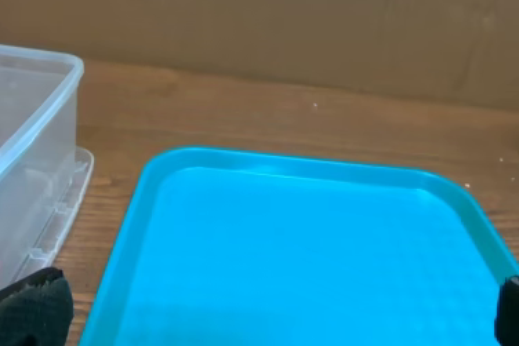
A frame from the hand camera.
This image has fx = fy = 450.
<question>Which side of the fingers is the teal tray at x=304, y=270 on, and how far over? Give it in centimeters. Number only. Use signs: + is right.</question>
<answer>+1.4</answer>
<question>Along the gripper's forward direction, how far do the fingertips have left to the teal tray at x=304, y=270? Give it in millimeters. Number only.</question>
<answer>178</answer>
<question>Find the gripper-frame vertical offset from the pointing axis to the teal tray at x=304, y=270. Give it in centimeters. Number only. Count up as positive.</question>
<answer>-16.0</answer>
